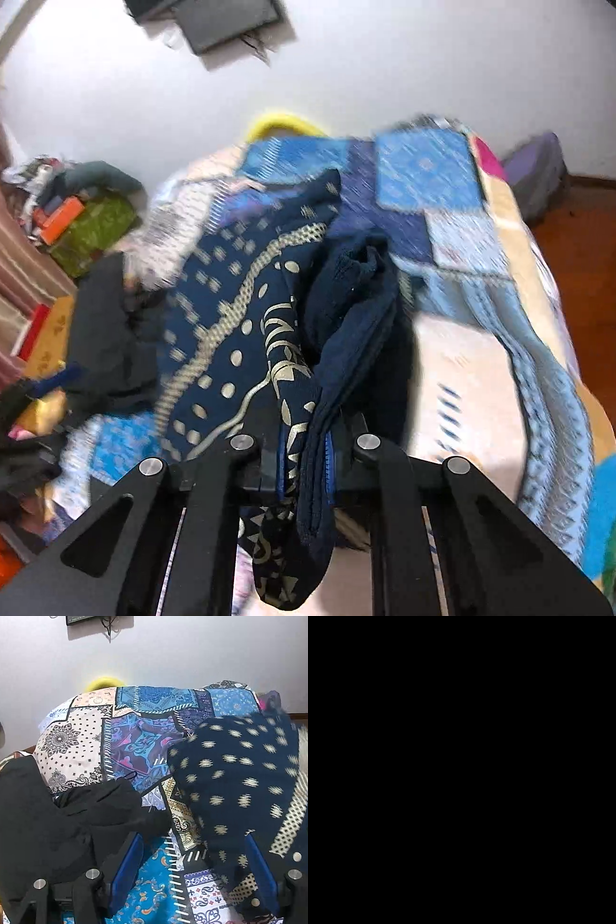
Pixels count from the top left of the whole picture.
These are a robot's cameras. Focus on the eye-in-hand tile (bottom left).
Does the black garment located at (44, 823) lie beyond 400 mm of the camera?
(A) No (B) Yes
(A) No
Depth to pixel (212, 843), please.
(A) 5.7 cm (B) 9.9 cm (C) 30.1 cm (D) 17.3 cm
(D) 17.3 cm
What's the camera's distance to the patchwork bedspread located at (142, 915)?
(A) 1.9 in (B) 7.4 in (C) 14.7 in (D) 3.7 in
(B) 7.4 in
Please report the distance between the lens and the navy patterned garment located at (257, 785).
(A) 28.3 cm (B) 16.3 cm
(B) 16.3 cm
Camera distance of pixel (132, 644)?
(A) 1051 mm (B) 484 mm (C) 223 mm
(A) 1051 mm
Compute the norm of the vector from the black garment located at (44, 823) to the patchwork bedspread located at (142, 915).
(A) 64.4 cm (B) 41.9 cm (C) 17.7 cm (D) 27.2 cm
(C) 17.7 cm
